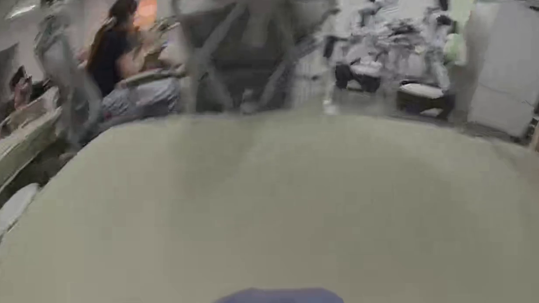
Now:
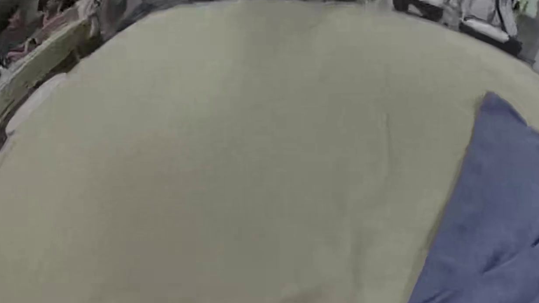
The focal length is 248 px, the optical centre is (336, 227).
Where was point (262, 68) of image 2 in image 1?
[194, 224]
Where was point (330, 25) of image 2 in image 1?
[257, 150]
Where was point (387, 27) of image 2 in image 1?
[315, 136]
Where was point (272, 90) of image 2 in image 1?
[202, 253]
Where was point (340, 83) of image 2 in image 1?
[257, 235]
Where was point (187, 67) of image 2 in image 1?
[136, 219]
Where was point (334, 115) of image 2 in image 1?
[250, 277]
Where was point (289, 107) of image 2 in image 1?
[215, 273]
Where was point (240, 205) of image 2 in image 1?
out of view
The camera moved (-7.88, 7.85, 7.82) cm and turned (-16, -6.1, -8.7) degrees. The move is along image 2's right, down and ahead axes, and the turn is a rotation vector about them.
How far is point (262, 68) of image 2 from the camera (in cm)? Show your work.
Match in image 1: (194, 224)
Lens distortion: too large to triangulate
Depth ~ 28.3 cm
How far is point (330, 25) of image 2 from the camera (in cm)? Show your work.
Match in image 1: (257, 150)
Lens distortion: too large to triangulate
Depth ~ 41.8 cm
